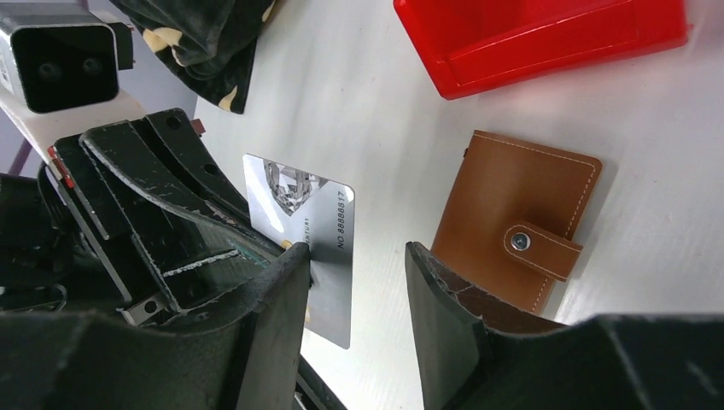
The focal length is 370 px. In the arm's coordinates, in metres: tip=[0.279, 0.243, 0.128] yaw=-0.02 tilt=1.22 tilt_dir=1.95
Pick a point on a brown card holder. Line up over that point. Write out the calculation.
Brown card holder: pixel (523, 185)
Going straight down, the gripper lands at: (356, 247)
Gap right in the image ≈ 0.024 m
Gap up in the image ≈ 0.037 m
Image right, in the arm's axes = (cos(yaw), sin(yaw)) = (cos(-0.02), sin(-0.02)) = (1.000, -0.020)
Image up, in the arm's axes = (-sin(yaw), cos(yaw)) = (0.020, 1.000)
Move = gap right × image right + gap up × image up = 0.024 × (1.000, -0.020) + 0.037 × (0.020, 1.000) = (0.025, 0.037) m
Target = tip + move = (0.279, 0.243) + (0.025, 0.037) = (0.304, 0.280) m
Distance to move = √(0.025² + 0.037²) = 0.045 m
Lined up to begin with (within 0.02 m)? 0.045 ≥ 0.02, so no
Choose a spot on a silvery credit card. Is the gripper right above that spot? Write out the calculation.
Silvery credit card: pixel (300, 202)
Going straight down, the gripper lands at: (356, 247)
Gap right in the image ≈ -0.008 m
Gap up in the image ≈ 0.017 m
Image right, in the arm's axes = (cos(yaw), sin(yaw)) = (cos(-0.02), sin(-0.02)) = (1.000, -0.020)
Image up, in the arm's axes = (-sin(yaw), cos(yaw)) = (0.020, 1.000)
Move = gap right × image right + gap up × image up = -0.008 × (1.000, -0.020) + 0.017 × (0.020, 1.000) = (-0.008, 0.017) m
Target = tip + move = (0.279, 0.243) + (-0.008, 0.017) = (0.271, 0.260) m
Distance to move = √((-0.008)² + 0.017²) = 0.019 m
Lined up (within 0.02 m)? 0.019 < 0.02, so yes
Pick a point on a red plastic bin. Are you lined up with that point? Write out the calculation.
Red plastic bin: pixel (491, 43)
Going straight down, the gripper lands at: (356, 247)
Gap right in the image ≈ 0.027 m
Gap up in the image ≈ 0.111 m
Image right, in the arm's axes = (cos(yaw), sin(yaw)) = (cos(-0.02), sin(-0.02)) = (1.000, -0.020)
Image up, in the arm's axes = (-sin(yaw), cos(yaw)) = (0.020, 1.000)
Move = gap right × image right + gap up × image up = 0.027 × (1.000, -0.020) + 0.111 × (0.020, 1.000) = (0.029, 0.110) m
Target = tip + move = (0.279, 0.243) + (0.029, 0.110) = (0.308, 0.353) m
Distance to move = √(0.029² + 0.110²) = 0.114 m
Lined up (within 0.02 m)? 0.114 ≥ 0.02, so no
